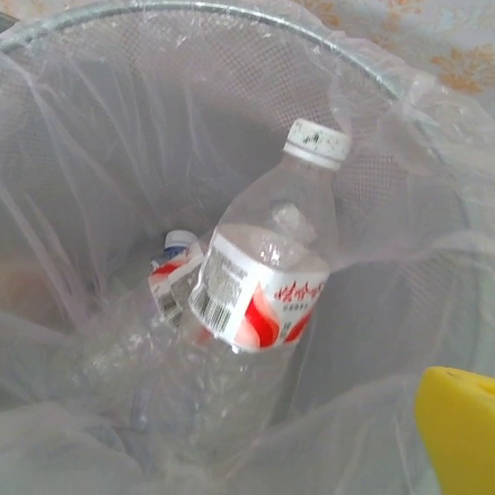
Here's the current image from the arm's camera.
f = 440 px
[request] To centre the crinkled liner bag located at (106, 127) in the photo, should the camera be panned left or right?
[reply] left
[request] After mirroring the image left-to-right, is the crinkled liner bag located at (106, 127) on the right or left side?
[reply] right
